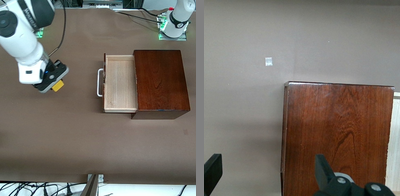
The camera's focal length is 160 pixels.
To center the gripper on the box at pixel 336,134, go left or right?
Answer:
right
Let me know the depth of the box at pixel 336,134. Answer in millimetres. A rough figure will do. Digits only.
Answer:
382
